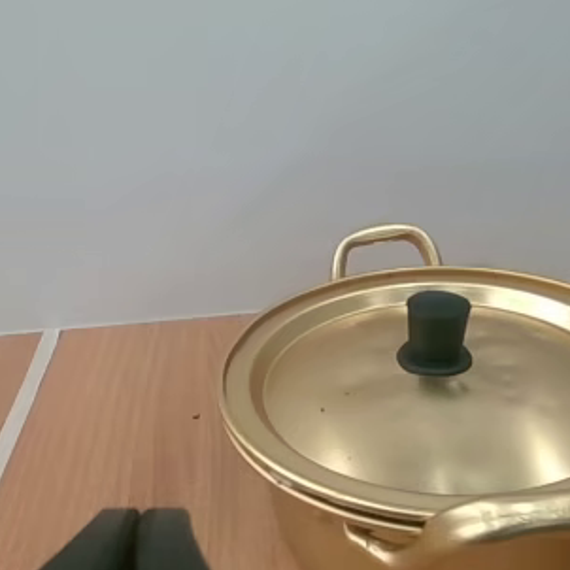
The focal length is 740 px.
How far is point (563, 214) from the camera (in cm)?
45.7
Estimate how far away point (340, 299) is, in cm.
33.9
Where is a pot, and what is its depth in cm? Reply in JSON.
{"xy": [457, 429], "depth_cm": 24.4}
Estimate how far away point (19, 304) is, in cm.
50.1
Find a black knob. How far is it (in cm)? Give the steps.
Position in the image: (436, 353)
Edge pixels: (434, 291), (434, 374)
Size in the image = 374 − 291 = 83 px
Actual size ≈ 3.1 cm
Depth = focal length × actual size ÷ size in the image = 740 × 3.1 ÷ 83 = 27.6 cm
